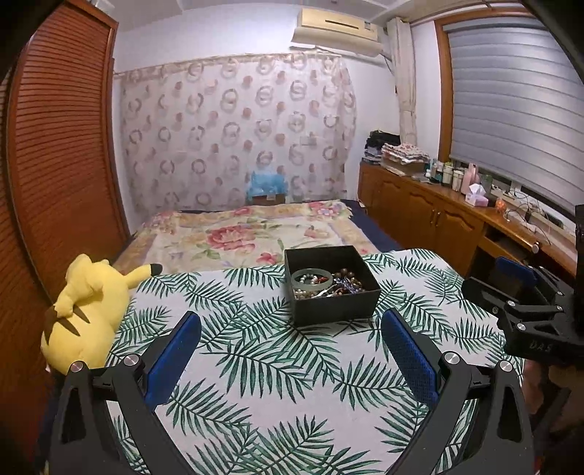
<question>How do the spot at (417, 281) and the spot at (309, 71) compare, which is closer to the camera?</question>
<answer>spot at (417, 281)</answer>
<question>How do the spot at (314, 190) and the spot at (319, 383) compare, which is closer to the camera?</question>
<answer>spot at (319, 383)</answer>
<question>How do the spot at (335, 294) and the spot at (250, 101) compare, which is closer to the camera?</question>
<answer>spot at (335, 294)</answer>
